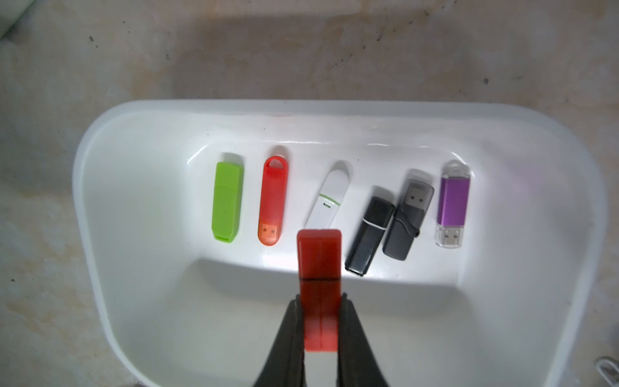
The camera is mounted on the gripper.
What is the distance between the camera and the red usb flash drive seen at 320,254 (millimetres)? Number only.

77

Which has the lower depth value, the storage box seen at 126,208 or pixel 500,210?

storage box seen at 126,208

Which is farther out, pixel 360,337 or pixel 169,341?

pixel 169,341

Pixel 461,202 is how far from the red usb flash drive seen at 320,254 (millimetres)? Number only.

116

Depth to pixel 322,182, please. Answer in millimetres. Number only.

157

